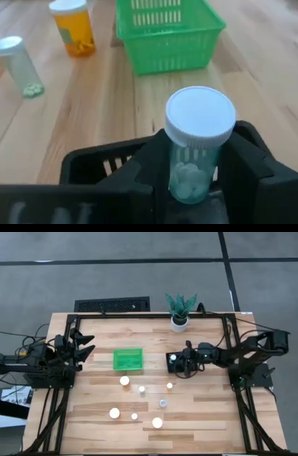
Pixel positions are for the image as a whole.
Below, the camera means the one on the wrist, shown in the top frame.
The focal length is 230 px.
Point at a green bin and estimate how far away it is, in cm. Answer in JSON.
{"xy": [165, 25], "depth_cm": 36.3}
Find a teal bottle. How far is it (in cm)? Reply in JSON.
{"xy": [196, 146], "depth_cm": 8.4}
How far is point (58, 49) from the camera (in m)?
0.33
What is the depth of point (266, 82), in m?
0.26
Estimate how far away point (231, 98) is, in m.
0.24
